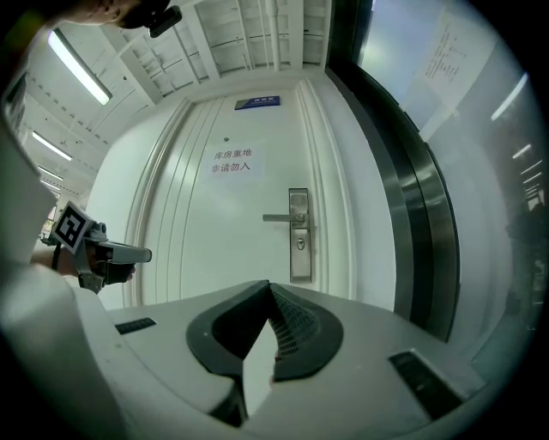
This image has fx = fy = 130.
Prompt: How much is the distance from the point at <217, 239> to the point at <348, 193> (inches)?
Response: 19.7in

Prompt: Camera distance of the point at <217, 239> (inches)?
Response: The point at <217, 239> sits about 18.2in away.

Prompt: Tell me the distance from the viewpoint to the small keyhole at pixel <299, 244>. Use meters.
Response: I'd say 0.424m.

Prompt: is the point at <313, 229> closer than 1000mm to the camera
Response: yes

